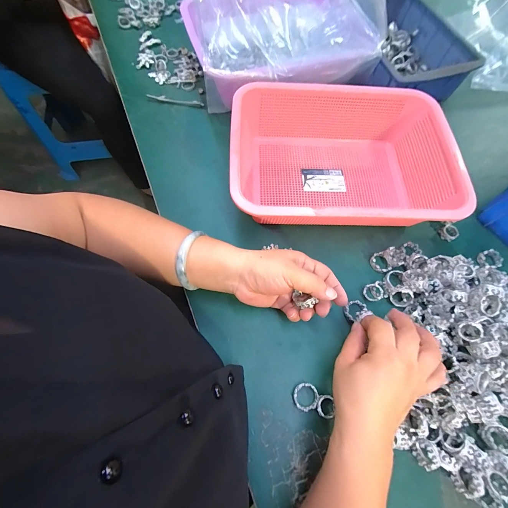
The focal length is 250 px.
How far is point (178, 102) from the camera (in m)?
0.446
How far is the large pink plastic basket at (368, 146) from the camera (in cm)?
36.2
